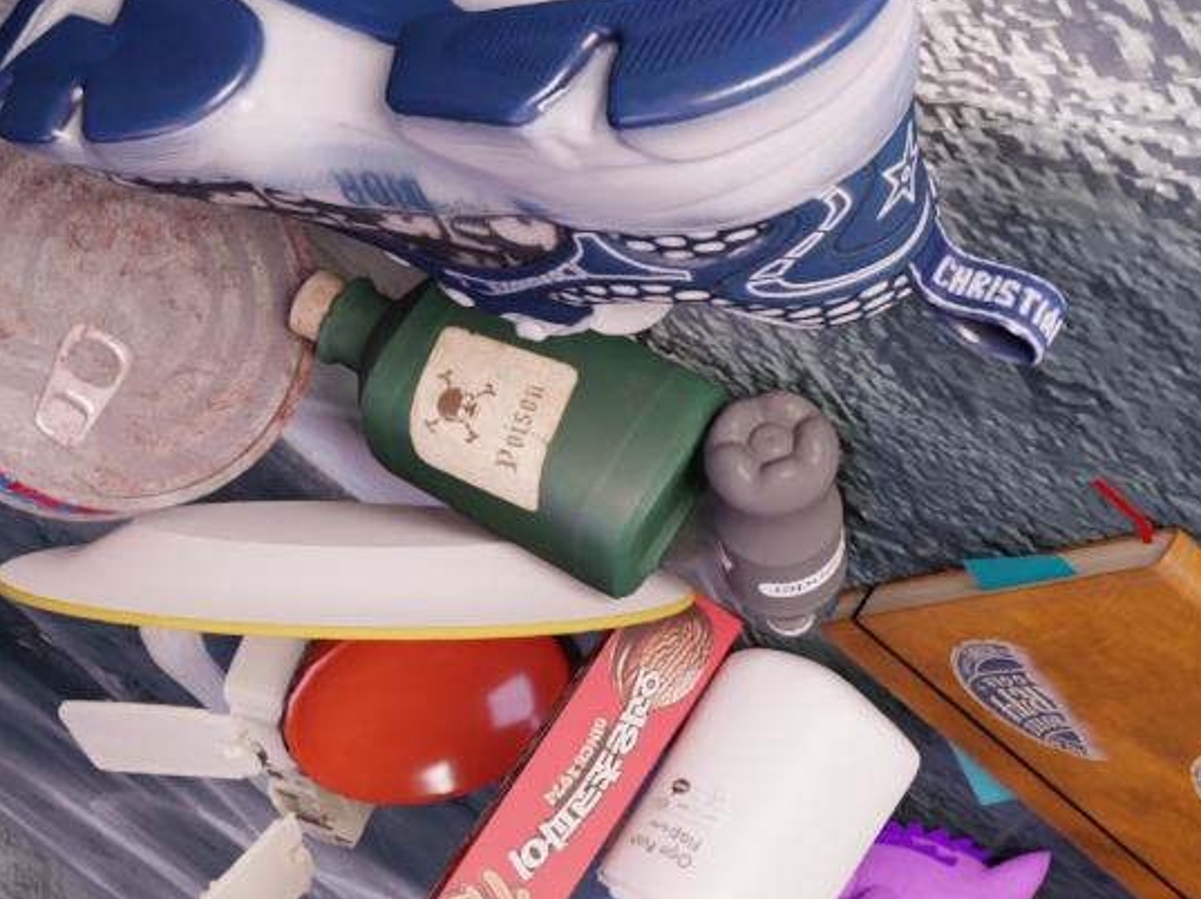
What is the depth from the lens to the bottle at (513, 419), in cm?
61.1
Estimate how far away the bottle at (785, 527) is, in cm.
59.8
